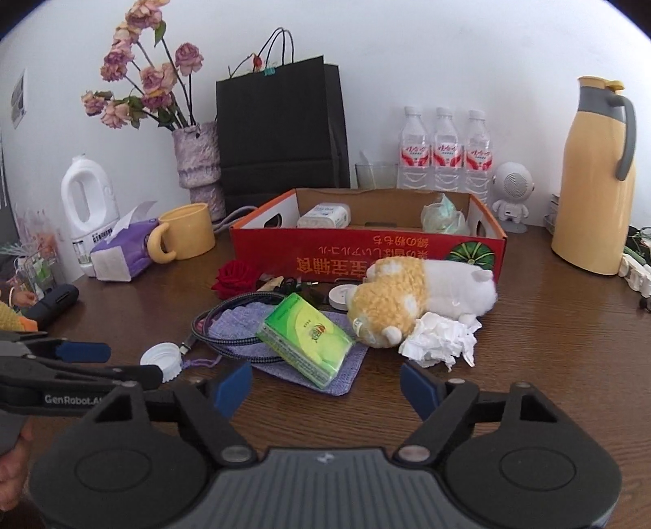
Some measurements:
Tell me the distance between the camera and pixel x=224, y=121. Answer: 21.0 inches
Depth estimate for pixel x=377, y=282, please. Answer: 9.9 inches
What's the camera's distance to pixel x=498, y=261? Answer: 11.5 inches
Please identify which of pixel x=318, y=388 and pixel x=333, y=245 is nearest the camera. Answer: pixel x=318, y=388
Of pixel x=244, y=430 and pixel x=420, y=227, which is a longer way from the camera? Answer: pixel x=420, y=227
